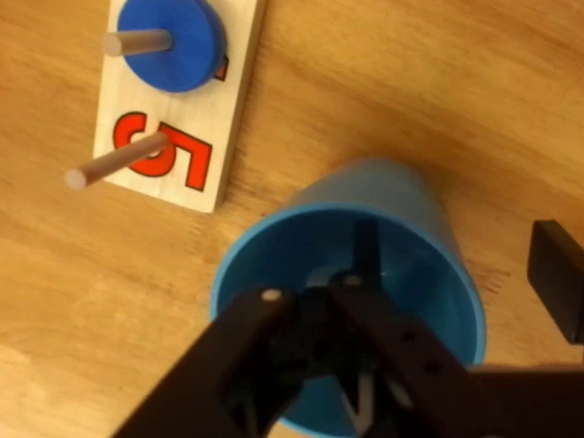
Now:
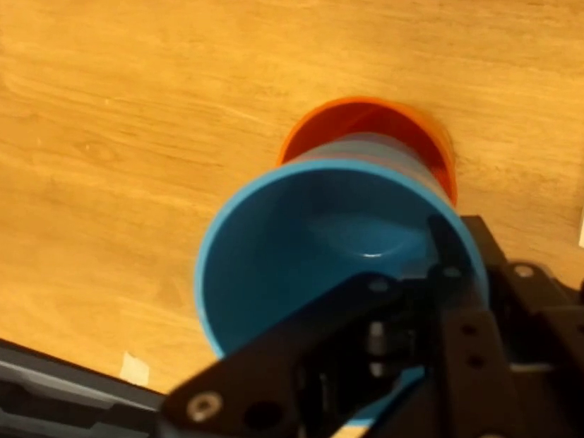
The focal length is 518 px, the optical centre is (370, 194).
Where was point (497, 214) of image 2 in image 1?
[17, 120]
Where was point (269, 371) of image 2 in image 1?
on the gripper
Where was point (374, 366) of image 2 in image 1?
on the gripper
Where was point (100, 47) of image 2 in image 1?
out of view
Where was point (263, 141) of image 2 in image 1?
out of view
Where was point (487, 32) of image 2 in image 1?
out of view
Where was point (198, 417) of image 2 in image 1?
on the gripper
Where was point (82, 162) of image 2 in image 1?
out of view
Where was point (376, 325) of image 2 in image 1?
on the gripper
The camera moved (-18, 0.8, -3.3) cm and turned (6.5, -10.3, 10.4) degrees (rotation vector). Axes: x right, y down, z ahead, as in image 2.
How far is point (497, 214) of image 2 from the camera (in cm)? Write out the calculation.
In image 1: (17, 120)
Lens distortion: small
With the camera's turn undone = (17, 120) rotated by (-6.5, 10.3, -10.4) degrees = (139, 234)
Disparity in x = 139 − 497 = -358 px
Pixels from centre = 139 − 370 = -231 px
Depth = (focal length × move right − pixels from centre × move ahead) / disparity = (518 × (-18) − (-231) × (-3.3)) / (-358) = (-9324 − 762.3) / (-358) = -10086.3 / (-358) = 28.2 cm
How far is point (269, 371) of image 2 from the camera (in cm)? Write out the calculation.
In image 1: it moves with the camera, so can't triangulate
Depth by eye ≈ 9.1 cm
